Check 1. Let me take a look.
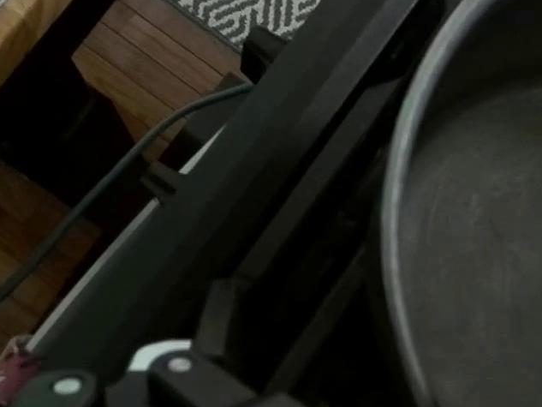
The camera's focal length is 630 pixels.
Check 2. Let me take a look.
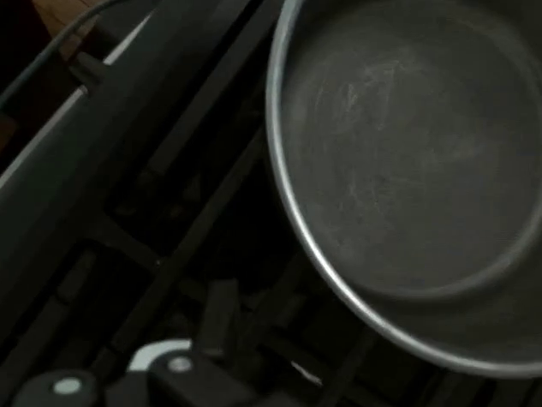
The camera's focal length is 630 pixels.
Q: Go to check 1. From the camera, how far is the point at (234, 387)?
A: 10 cm
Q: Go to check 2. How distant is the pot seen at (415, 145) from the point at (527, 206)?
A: 7 cm
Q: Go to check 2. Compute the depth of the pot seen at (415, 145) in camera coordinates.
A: 32 cm
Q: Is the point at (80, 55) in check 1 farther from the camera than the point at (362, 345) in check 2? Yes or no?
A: yes
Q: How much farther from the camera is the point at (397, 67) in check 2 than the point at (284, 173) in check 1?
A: 6 cm
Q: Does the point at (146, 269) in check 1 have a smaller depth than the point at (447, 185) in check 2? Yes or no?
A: yes
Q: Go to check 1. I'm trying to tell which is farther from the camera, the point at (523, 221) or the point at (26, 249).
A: the point at (26, 249)
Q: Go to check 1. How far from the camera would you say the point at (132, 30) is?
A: 130 cm
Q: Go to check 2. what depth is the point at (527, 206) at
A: 33 cm
